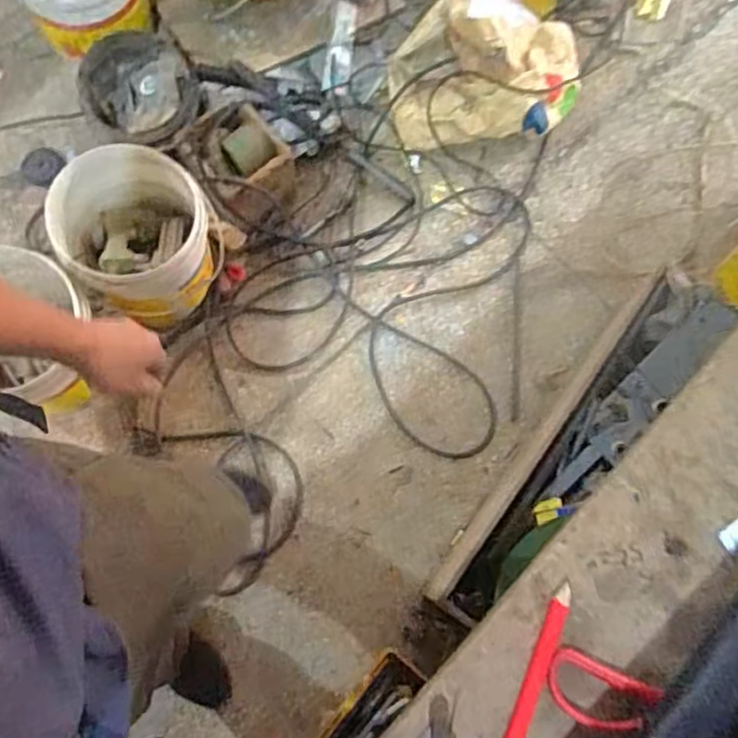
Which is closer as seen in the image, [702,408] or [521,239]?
[702,408]

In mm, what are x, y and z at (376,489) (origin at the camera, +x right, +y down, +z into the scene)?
(15, 260, 1408)

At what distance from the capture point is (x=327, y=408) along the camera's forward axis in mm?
1447

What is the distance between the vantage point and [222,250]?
4.605 feet

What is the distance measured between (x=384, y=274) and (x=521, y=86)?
50.2 centimetres

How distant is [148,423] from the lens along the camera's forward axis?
4.594 feet

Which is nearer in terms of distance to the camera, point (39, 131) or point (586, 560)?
point (586, 560)

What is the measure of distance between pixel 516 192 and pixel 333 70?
0.511m

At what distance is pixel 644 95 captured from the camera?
1.697 meters

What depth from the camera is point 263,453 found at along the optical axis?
140.9cm

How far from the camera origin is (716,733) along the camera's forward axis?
45.7 centimetres

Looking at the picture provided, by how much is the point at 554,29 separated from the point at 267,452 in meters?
1.213

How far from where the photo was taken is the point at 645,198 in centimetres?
162.7

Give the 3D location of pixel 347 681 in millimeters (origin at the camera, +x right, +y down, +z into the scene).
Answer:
(-43, 626, 1291)

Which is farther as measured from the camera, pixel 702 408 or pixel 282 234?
pixel 282 234

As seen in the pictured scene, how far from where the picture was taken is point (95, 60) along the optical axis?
1.482 meters

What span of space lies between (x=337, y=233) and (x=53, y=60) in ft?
2.724

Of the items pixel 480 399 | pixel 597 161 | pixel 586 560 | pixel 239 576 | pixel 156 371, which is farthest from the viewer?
pixel 597 161

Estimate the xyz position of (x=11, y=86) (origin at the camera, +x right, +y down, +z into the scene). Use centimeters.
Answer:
(-86.2, -67.8, 162.9)

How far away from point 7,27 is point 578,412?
1.648m

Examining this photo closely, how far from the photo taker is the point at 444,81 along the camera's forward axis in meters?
1.545

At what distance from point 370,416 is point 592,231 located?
69.0 centimetres

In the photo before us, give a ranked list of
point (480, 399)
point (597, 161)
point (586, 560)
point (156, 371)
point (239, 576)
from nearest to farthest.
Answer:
point (586, 560), point (156, 371), point (239, 576), point (480, 399), point (597, 161)
